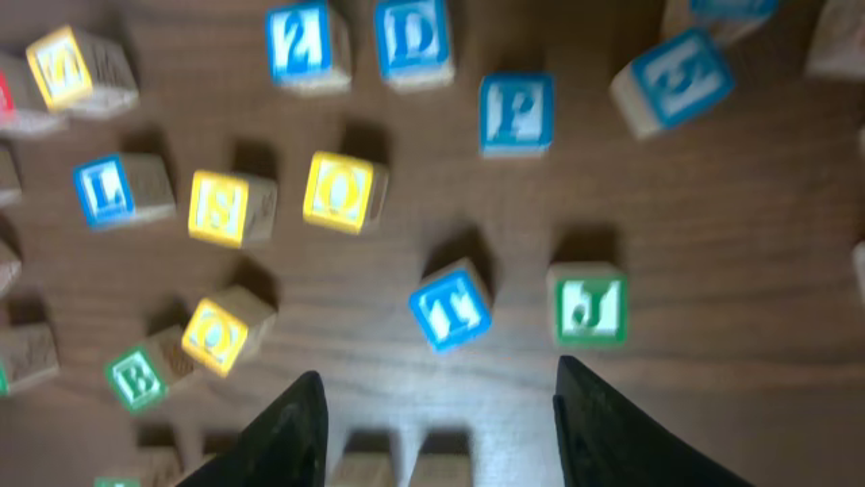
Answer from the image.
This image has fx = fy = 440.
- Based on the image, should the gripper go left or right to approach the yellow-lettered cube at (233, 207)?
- left
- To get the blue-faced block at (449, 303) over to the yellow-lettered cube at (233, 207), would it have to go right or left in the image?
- left
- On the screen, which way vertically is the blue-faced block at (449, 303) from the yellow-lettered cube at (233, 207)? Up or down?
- down
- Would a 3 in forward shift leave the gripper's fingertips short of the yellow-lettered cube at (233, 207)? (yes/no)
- yes
